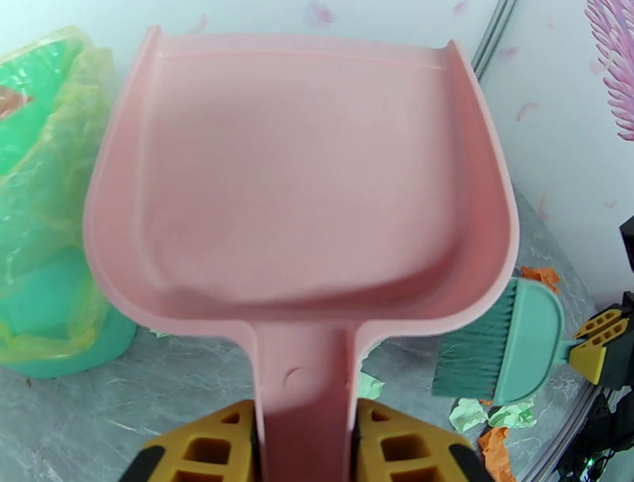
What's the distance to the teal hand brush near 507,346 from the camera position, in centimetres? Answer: 23.1
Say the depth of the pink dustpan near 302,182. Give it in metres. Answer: 0.120
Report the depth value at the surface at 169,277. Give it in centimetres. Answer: 10.7
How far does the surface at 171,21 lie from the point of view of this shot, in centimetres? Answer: 34.3
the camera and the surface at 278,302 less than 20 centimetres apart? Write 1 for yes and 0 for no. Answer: 1
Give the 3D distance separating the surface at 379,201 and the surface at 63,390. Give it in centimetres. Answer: 36.3
